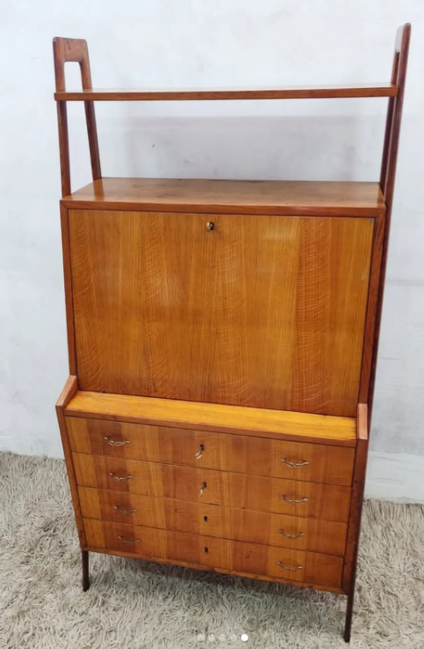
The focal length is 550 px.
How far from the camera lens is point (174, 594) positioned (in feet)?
5.87

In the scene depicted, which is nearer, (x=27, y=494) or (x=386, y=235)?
(x=386, y=235)

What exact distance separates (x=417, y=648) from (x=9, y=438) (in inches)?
68.4

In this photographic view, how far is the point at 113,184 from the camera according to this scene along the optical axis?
5.34 feet

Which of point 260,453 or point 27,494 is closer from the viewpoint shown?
point 260,453

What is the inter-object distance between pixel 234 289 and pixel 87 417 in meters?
0.55

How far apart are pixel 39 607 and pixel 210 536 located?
622mm

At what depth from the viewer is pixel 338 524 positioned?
1.50 metres

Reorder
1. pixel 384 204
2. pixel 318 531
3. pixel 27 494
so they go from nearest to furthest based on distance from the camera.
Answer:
pixel 384 204, pixel 318 531, pixel 27 494

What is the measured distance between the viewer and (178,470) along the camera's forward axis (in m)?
1.57

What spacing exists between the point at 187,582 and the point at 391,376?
0.99m

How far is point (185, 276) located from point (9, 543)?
4.11 feet

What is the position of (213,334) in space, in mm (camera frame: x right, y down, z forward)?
(5, 26, 1466)

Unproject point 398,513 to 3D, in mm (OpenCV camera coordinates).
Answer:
(705, 712, 2084)

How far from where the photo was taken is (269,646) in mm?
1631

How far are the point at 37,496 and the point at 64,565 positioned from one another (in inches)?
15.0

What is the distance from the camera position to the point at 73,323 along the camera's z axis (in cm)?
155

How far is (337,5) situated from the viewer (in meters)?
1.52

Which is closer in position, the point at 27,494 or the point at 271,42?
the point at 271,42

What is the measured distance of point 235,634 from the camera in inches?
65.7

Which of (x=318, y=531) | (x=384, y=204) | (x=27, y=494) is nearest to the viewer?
(x=384, y=204)

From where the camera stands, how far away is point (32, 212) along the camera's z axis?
1.96 meters

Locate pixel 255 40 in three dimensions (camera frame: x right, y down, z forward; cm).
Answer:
(12, -82, 159)
